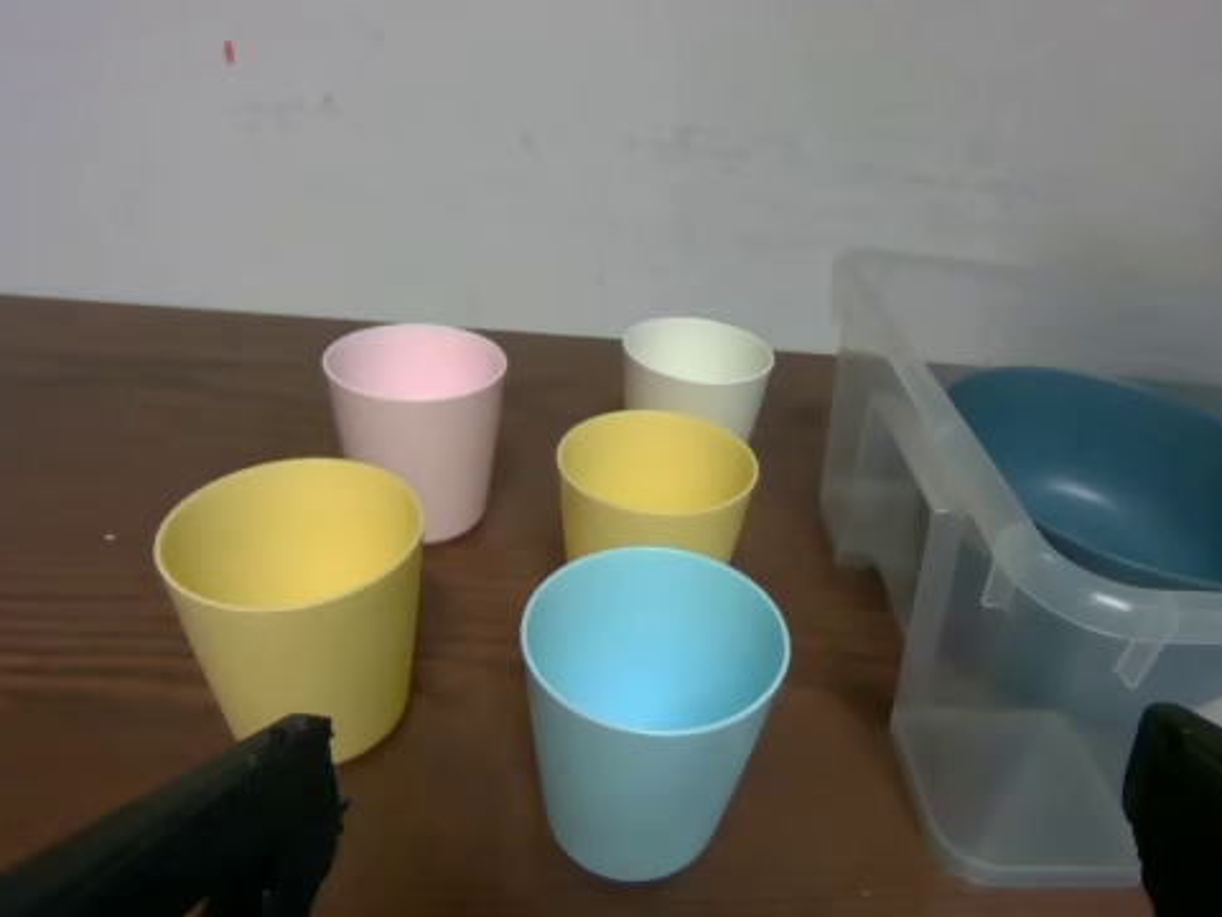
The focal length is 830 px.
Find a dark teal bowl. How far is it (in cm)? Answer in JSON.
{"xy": [1164, 500], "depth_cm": 40.0}
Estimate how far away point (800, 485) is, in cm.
47.5
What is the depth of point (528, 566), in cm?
38.0
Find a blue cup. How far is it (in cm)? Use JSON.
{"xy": [655, 635], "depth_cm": 27.7}
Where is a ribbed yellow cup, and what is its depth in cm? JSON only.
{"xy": [288, 546], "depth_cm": 29.3}
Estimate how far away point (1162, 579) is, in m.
0.28
